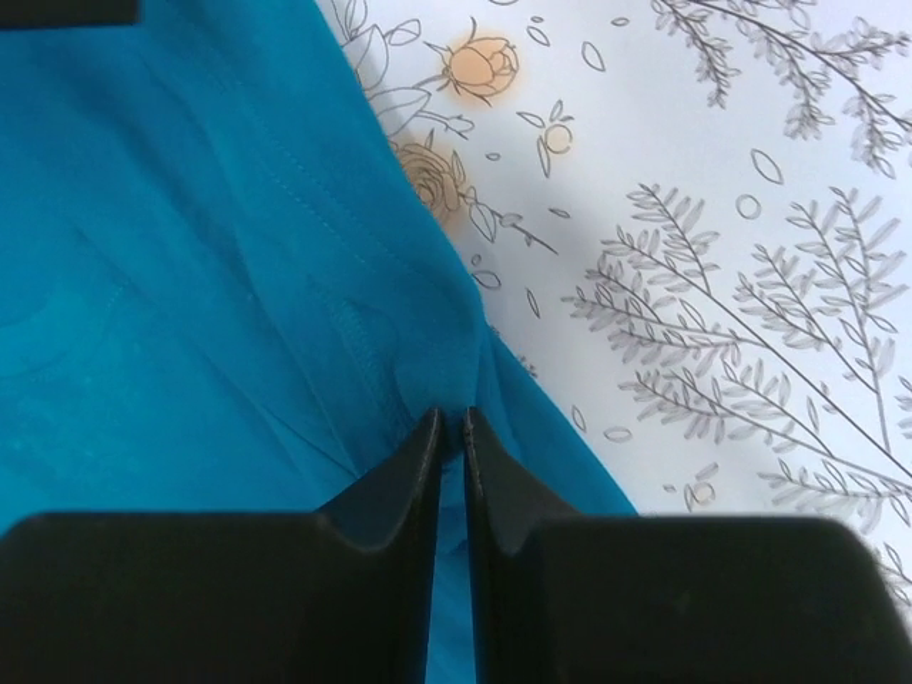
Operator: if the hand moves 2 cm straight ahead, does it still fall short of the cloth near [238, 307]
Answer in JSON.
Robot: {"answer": true}
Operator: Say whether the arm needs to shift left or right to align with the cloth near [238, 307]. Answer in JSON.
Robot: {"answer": "left"}
